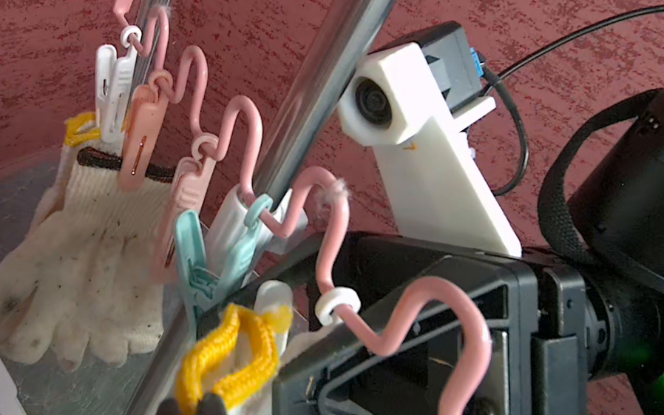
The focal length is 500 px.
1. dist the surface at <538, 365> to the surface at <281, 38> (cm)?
60.3 cm
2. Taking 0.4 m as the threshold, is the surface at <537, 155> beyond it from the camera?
yes
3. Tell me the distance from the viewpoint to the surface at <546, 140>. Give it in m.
0.641 m
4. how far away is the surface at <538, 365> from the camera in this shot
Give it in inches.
7.3 in
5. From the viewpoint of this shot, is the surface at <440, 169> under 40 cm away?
yes
